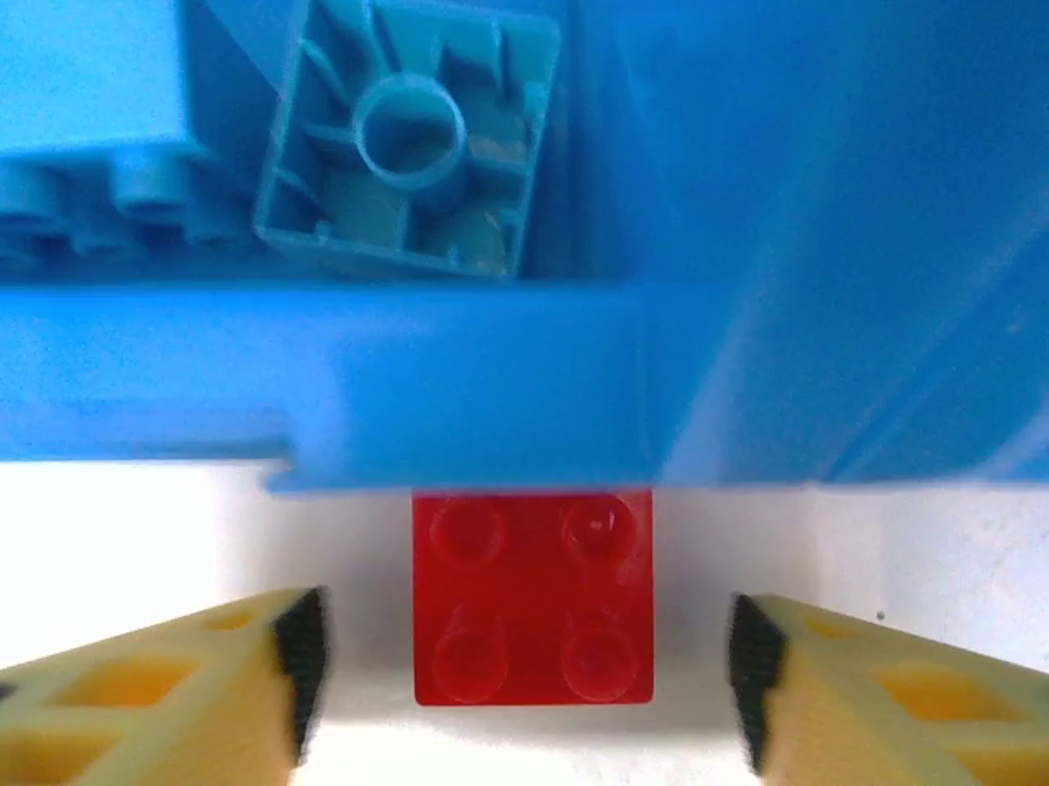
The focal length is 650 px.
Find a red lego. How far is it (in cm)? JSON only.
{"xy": [533, 598], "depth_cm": 8.5}
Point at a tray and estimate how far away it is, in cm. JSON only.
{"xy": [492, 385], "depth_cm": 5.3}
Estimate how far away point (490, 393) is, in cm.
5.3
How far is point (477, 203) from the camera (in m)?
0.091
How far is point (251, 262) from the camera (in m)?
0.095
